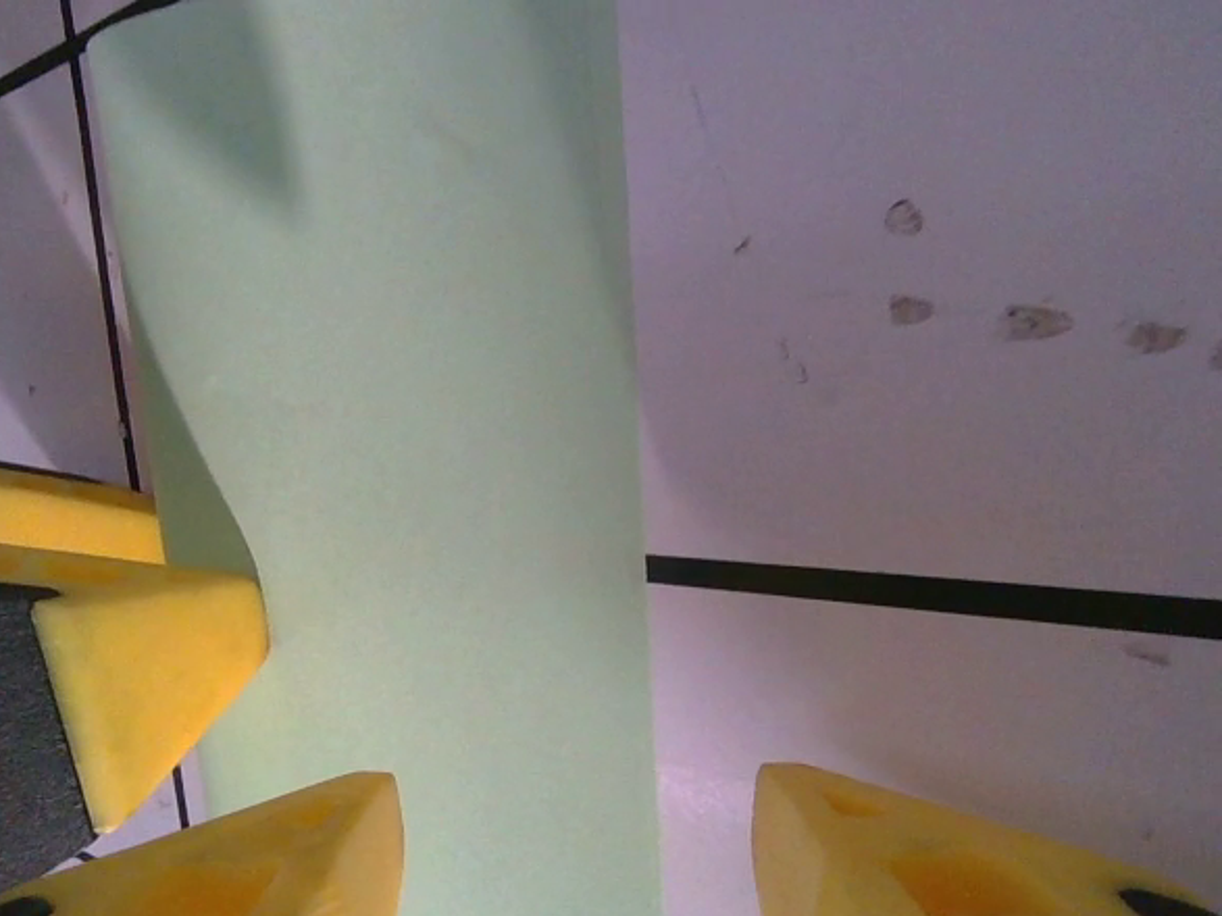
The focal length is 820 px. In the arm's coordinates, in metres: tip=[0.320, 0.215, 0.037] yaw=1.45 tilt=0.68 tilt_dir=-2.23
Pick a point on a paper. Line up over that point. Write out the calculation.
Paper: at (413, 417)
Where the gripper would land: (680, 731)
Offset right in the image ≈ -0.047 m
Offset up in the image ≈ 0.044 m
Image right, in the arm's axes = (cos(yaw), sin(yaw)) = (cos(1.45), sin(1.45)) = (0.121, 0.993)
Image up, in the arm's axes = (-sin(yaw), cos(yaw)) = (-0.993, 0.121)
Move = offset right * image right + offset up * image up = -0.047 * (0.121, 0.993) + 0.044 * (-0.993, 0.121) = (-0.049, -0.041) m
Goal = tip + move = (0.320, 0.215) + (-0.049, -0.041) = (0.271, 0.174) m
Distance to move = sqrt((-0.049)^2 + (-0.041)^2) = 0.064 m
Lined up to begin with (within 0.02 m)? 0.064 >= 0.02, so no
